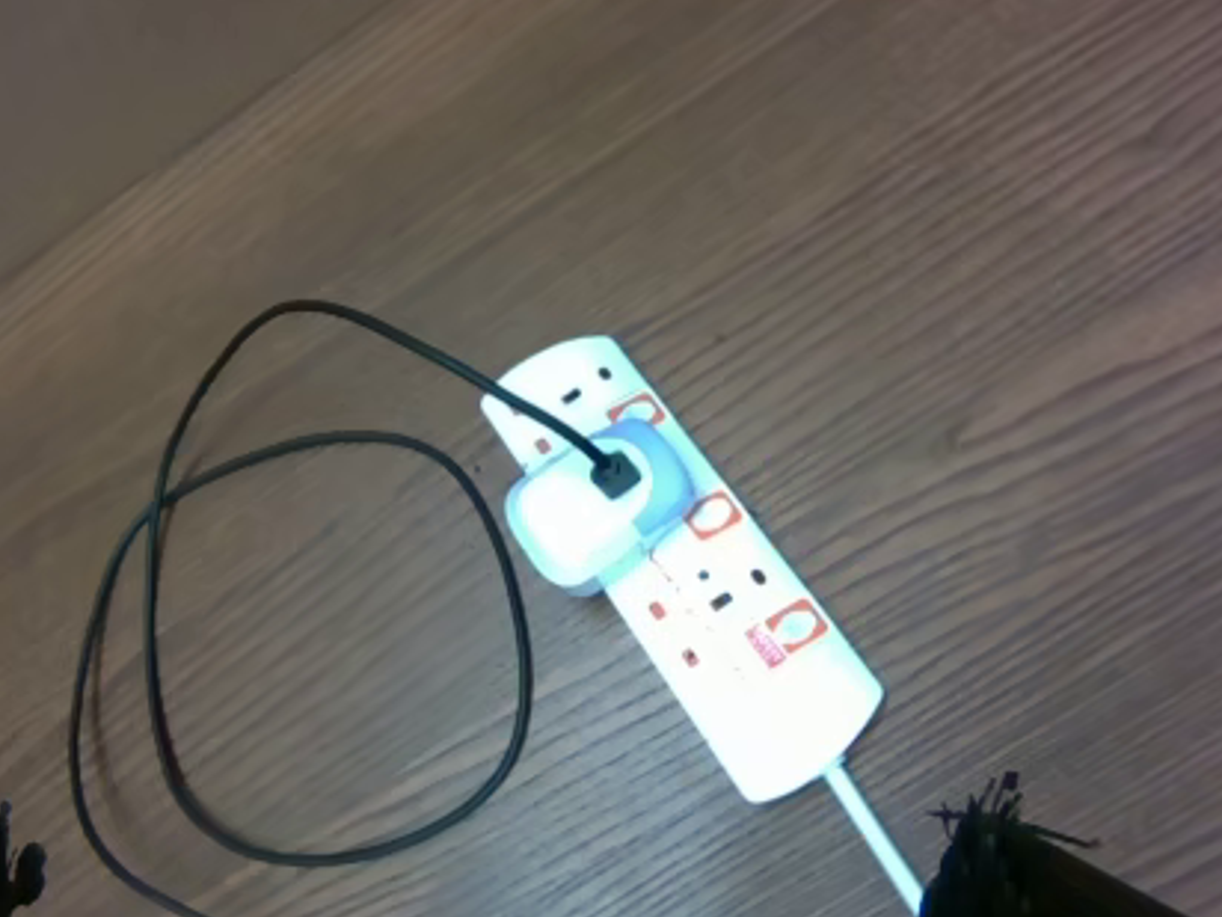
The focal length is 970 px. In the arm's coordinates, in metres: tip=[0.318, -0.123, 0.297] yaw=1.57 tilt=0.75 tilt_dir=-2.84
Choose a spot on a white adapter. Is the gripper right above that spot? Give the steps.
White adapter: at (659, 544)
Spot straight below the gripper: (691, 809)
Offset right in the picture ≈ -0.005 m
Offset up in the picture ≈ 0.101 m
Picture right, in the arm's axes = (cos(yaw), sin(yaw)) = (cos(1.57), sin(1.57)) = (0.001, 1.000)
Picture up, in the arm's axes = (-sin(yaw), cos(yaw)) = (-1.000, 0.001)
Move = offset right × picture right + offset up × picture up = -0.005 × (0.001, 1.000) + 0.101 × (-1.000, 0.001) = (-0.101, -0.005) m
Goal = tip + move = (0.318, -0.123) + (-0.101, -0.005) = (0.217, -0.128) m
Length of the move = √((-0.101)² + (-0.005)²) = 0.101 m
Lined up (within 0.02 m)? 0.101 ≥ 0.02, so no
